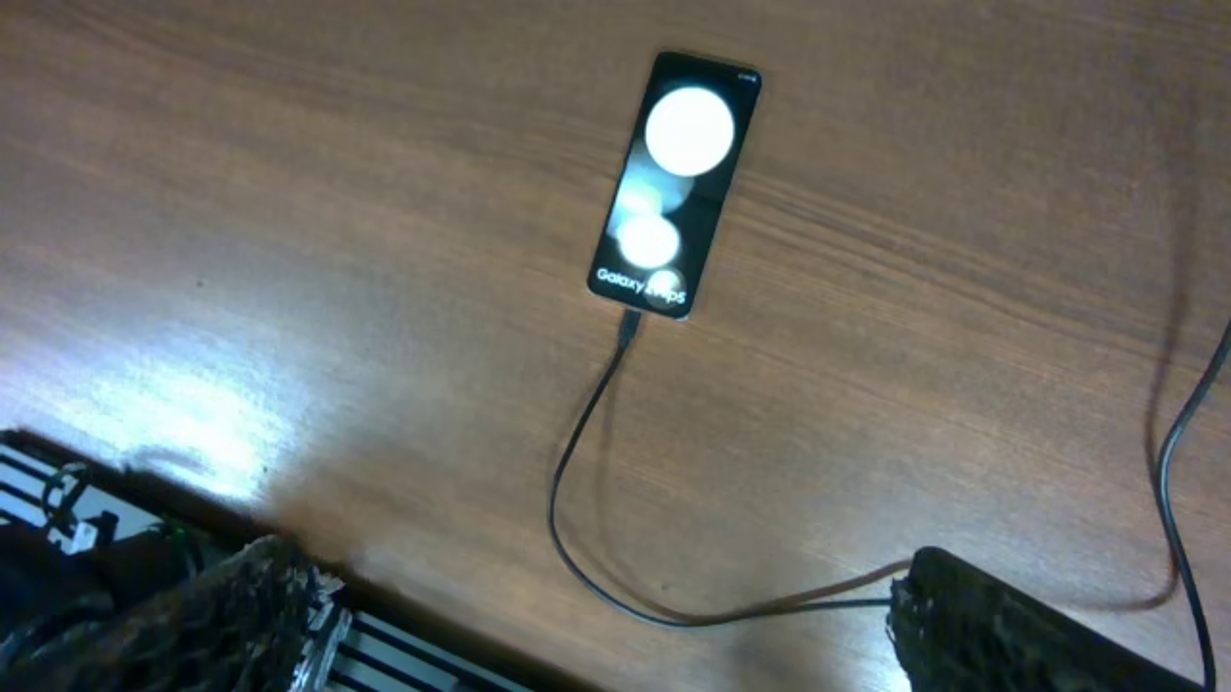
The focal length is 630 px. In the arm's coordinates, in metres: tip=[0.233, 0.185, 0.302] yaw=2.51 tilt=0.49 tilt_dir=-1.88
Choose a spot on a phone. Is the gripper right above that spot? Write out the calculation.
Phone: at (699, 102)
Going straight down, the gripper lands at: (695, 416)
Offset right in the picture ≈ 0.004 m
Offset up in the picture ≈ 0.203 m
Picture right, in the arm's axes = (cos(yaw), sin(yaw)) = (cos(2.51), sin(2.51)) = (-0.807, 0.590)
Picture up, in the arm's axes = (-sin(yaw), cos(yaw)) = (-0.590, -0.807)
Move = offset right * picture right + offset up * picture up = 0.004 * (-0.807, 0.590) + 0.203 * (-0.590, -0.807) = (-0.123, -0.161) m
Target = tip + move = (0.233, 0.185) + (-0.123, -0.161) = (0.110, 0.024) m
Distance to move = sqrt((-0.123)^2 + (-0.161)^2) = 0.203 m
Lined up (within 0.02 m)? 0.203 >= 0.02, so no
